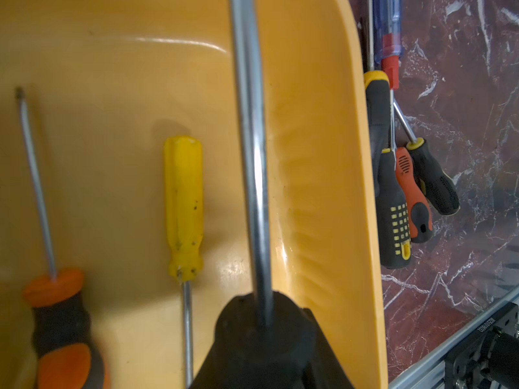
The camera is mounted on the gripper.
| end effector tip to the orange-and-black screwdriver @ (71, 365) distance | 84 millimeters |
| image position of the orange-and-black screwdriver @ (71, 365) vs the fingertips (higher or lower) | lower |
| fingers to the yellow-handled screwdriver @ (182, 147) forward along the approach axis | 37 millimeters |
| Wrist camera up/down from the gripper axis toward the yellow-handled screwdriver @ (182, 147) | up |
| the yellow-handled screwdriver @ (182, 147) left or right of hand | left |
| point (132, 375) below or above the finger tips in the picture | below |
